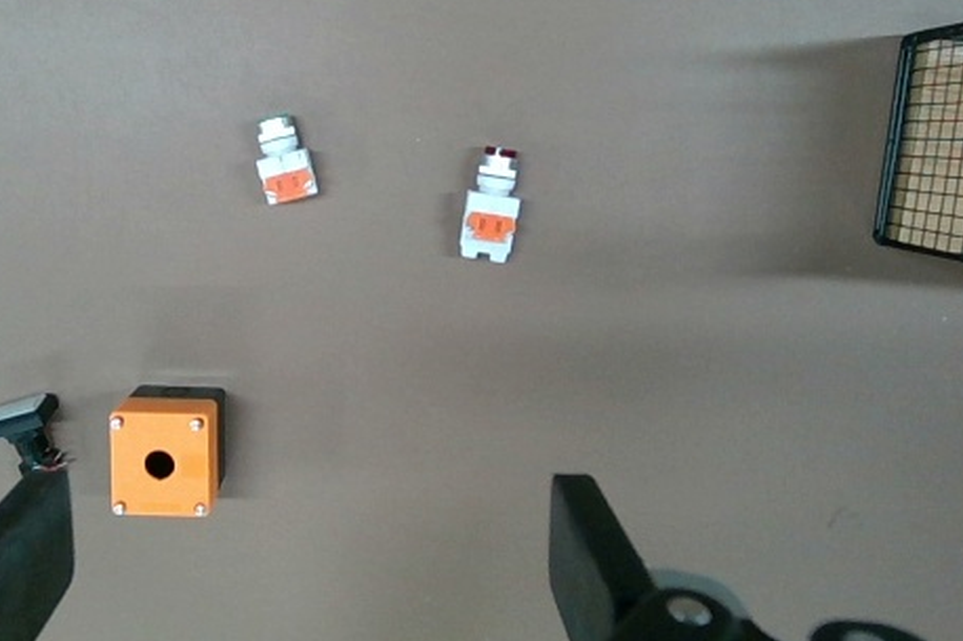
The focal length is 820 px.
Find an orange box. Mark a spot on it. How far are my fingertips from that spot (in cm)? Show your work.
Where the fingertips would meet: at (310, 520), depth ≈ 16.4 cm
Orange box: at (167, 433), depth ≈ 58.1 cm
Ahead = object depth - fingertip depth = 58.1 - 16.4 = 41.7 cm
Right of the fingertips ≈ -12.9 cm
Down from the fingertips ≈ 9.6 cm
Total distance = √(ahead² + right² + down²) = √(41.7² + (-12.9)² + 9.6²) = 44.7 cm
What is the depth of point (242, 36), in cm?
61.0
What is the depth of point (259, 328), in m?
0.634
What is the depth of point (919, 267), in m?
0.615
